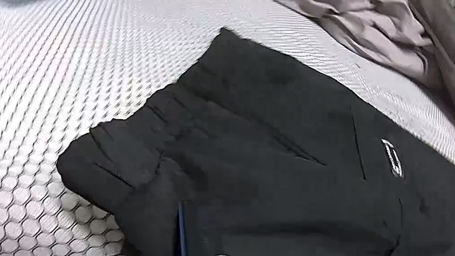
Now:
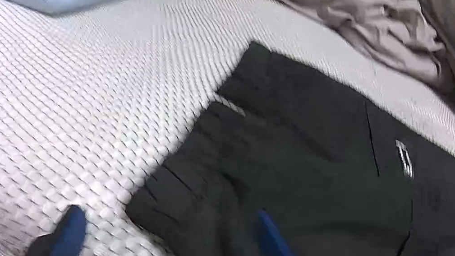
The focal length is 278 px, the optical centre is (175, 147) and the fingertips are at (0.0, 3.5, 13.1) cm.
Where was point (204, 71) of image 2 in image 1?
[167, 59]
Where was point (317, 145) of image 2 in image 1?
[289, 139]
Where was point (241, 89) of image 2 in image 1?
[205, 76]
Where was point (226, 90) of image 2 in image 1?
[188, 78]
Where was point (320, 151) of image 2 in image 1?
[292, 145]
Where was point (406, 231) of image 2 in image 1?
[395, 235]
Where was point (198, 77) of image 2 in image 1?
[159, 66]
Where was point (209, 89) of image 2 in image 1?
[170, 77]
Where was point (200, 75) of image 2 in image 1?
[162, 64]
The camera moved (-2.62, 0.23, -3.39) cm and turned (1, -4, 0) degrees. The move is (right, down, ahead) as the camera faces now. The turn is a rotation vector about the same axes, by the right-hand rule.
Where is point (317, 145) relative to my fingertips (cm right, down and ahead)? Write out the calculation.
In image 1: (289, 139)
Lens distortion: too large to triangulate
Depth by eye ≈ 28.6 cm
Right of the camera ≈ 16.0 cm
Down from the camera ≈ -0.2 cm
Offset = (right, down, depth) - fingertips = (16.0, -0.2, 28.6) - (0.0, 3.5, 13.1) = (16.0, -3.7, 15.5) cm
Would closing now pinch that exact spot? no
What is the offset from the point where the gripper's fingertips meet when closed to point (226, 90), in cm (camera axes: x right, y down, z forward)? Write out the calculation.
In image 1: (188, 78)
Lens distortion: small
With the camera's turn undone = (188, 78) rotated by (-1, 4, 0) degrees = (207, 83)
Shift in x = 207 - 226 = -19 px
Pixels from centre = 207 - 175 = 32 px
Depth = (focal length · move right - pixels from centre · move ahead) / shift = (278 · (-2.62) - 32 · (-3.39)) / (-19) = (-728.36 - (-108.48)) / (-19) = -619.88 / (-19) = 32.6 cm
Right of the camera = (x - centre x) · depth / focal length = (226 - 175) · 32.6 / 278 = 6.0 cm
Down from the camera = (y - centre y) · depth / focal length = (90 - 147) · 32.6 / 278 = -6.7 cm
Offset = (right, down, depth) - fingertips = (6.0, -6.7, 32.6) - (0.0, 3.5, 13.1) = (6.0, -10.2, 19.5) cm
Would closing now pinch that exact spot? no
